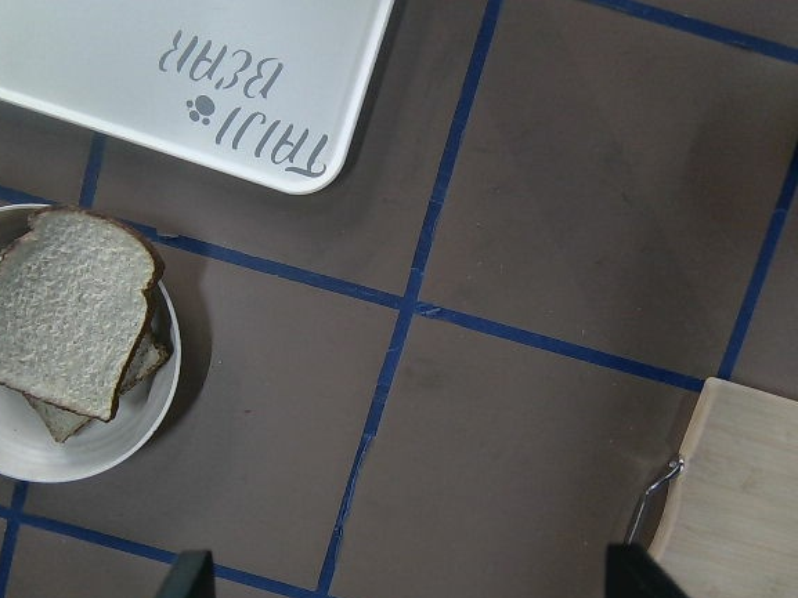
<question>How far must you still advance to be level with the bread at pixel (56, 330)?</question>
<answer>About 28cm</answer>
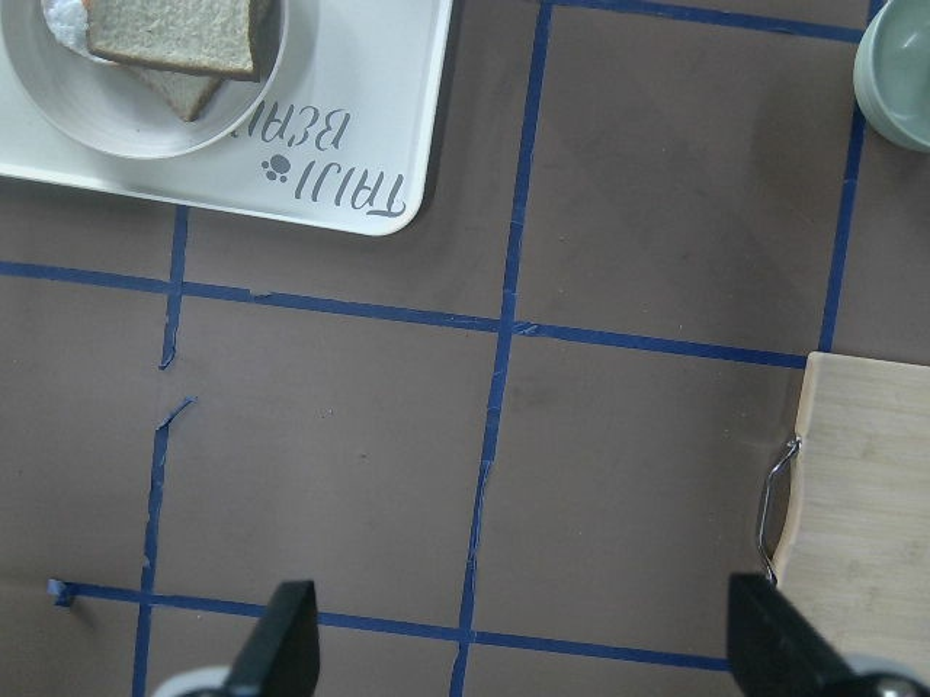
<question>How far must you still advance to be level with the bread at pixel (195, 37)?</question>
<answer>About 31cm</answer>
